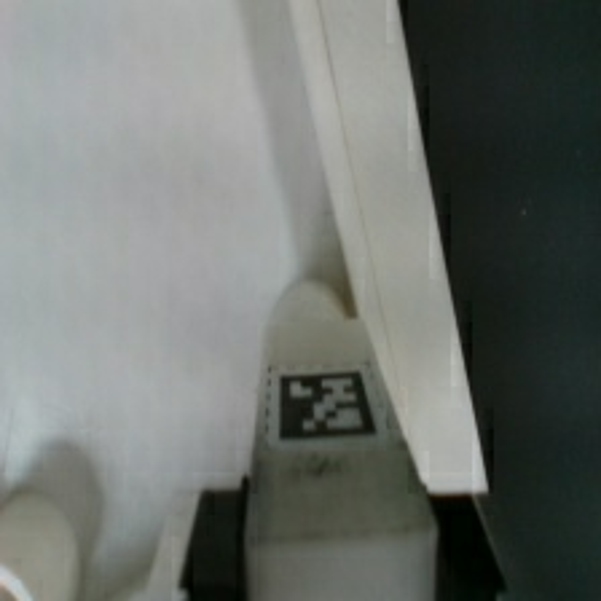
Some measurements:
> Tell me if the surface at 68,320 is nearer to the camera than 35 cm. Answer yes or no.
yes
> Distance of the surface at 22,473 relative to the surface at 572,355 in cm? Answer in a sentence.
In the real scene, the surface at 572,355 and the surface at 22,473 are separated by 20.9 cm, point to point.
> What distance is there between the surface at 224,339 and the surface at 49,309 in cm? Answer in a sentence.
The surface at 224,339 and the surface at 49,309 are 6.0 cm apart.
> Can you tell how far the surface at 572,355 is from the camera in cm? Answer in a sentence.
The surface at 572,355 appears at a camera distance of 16.5 cm.
> What's the depth to the surface at 49,309 in cm? Tell me briefly.
The surface at 49,309 is at a depth of 14.8 cm.
> What's the depth of the surface at 224,339 in this frame in cm? Answer in a sentence.
From the look of it, the surface at 224,339 is 15.2 cm from the camera.
